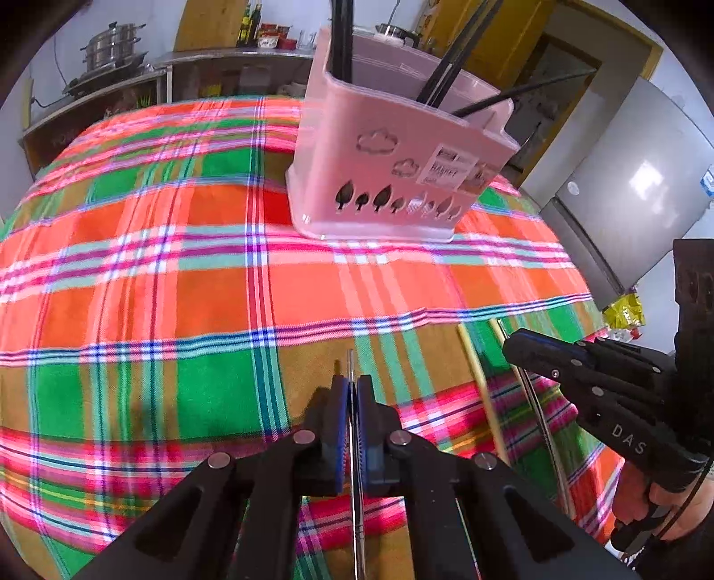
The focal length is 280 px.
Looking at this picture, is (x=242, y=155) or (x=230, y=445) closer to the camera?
(x=230, y=445)

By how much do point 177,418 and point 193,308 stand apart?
2.40 inches

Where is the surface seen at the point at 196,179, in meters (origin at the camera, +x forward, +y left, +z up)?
(0.177, 0.128, 0.108)

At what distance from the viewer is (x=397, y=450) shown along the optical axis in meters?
0.073

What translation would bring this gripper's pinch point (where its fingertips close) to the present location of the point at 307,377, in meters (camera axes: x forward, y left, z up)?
(0.006, 0.024, 0.001)

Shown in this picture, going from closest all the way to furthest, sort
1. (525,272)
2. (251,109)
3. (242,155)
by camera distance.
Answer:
(242,155), (525,272), (251,109)

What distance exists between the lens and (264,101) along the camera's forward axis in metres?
0.334

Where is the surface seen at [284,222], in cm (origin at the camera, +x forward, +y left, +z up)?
(18.7, 5.0, 6.5)

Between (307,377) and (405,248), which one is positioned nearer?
(307,377)

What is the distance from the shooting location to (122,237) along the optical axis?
136 millimetres

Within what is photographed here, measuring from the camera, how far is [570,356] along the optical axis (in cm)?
11.4

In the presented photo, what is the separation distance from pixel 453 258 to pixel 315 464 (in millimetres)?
197

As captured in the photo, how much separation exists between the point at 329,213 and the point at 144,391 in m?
0.157

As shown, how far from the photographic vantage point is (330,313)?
0.158m

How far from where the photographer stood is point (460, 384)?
158mm

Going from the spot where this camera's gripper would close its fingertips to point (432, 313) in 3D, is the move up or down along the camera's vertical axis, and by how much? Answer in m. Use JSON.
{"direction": "up", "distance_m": 0.034}

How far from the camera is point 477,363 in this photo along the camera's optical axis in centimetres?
17.0

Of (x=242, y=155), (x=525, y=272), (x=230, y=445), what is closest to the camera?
(x=230, y=445)

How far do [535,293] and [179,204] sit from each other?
0.327 meters

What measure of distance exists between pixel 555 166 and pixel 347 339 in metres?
3.073

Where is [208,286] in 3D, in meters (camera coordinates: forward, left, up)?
(0.142, 0.084, 0.015)

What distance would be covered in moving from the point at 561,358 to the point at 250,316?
0.567 feet

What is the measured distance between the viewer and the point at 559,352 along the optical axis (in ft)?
0.394

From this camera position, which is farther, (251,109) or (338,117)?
(251,109)

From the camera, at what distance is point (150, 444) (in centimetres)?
9.3

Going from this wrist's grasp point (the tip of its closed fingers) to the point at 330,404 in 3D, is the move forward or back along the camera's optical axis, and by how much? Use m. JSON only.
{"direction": "back", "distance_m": 0.034}

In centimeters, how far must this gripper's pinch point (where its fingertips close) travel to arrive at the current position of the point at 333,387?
2.4
